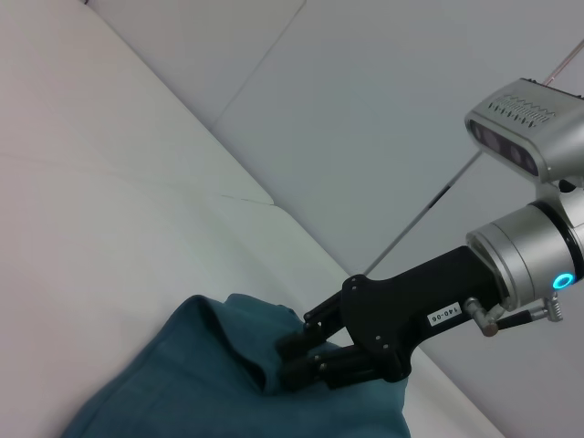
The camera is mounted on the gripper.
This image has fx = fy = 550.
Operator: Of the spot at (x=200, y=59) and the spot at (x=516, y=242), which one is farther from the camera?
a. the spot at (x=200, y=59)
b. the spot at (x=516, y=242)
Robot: a.
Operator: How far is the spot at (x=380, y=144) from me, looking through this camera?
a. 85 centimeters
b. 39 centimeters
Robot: a.
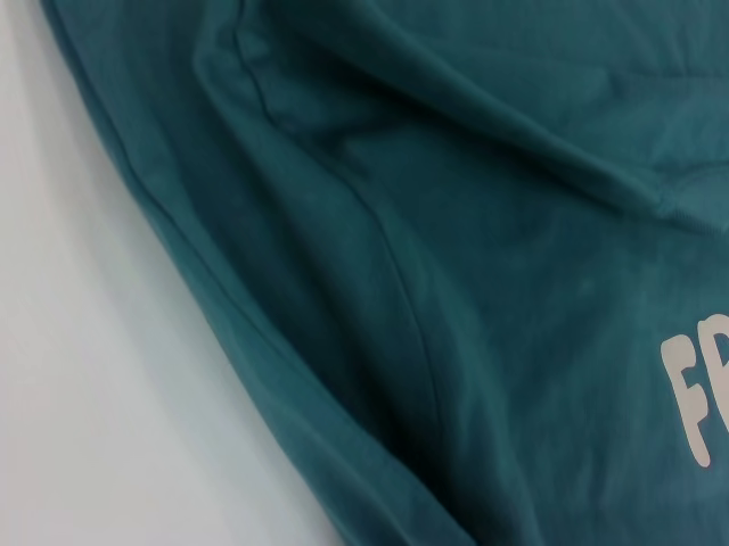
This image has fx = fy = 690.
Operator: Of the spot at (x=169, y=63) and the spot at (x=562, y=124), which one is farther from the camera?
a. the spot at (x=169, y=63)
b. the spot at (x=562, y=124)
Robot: b.
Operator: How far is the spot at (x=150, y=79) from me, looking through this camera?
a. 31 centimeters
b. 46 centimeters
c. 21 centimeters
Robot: c.
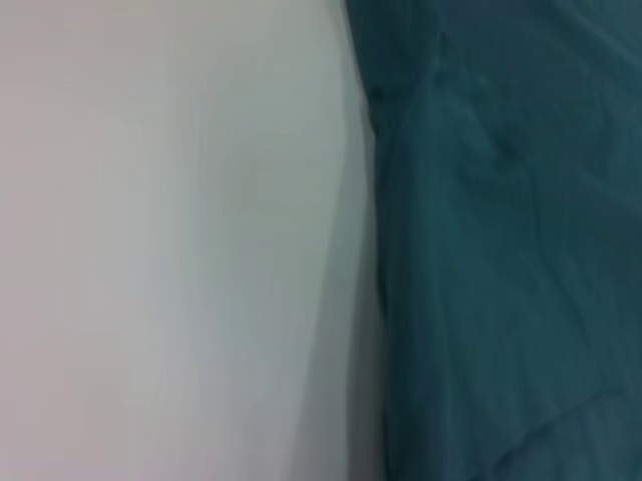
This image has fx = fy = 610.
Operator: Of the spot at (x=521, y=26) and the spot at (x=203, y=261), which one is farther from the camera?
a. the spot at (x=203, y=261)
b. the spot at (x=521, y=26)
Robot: b.
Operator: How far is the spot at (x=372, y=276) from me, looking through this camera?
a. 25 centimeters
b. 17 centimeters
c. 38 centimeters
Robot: a.
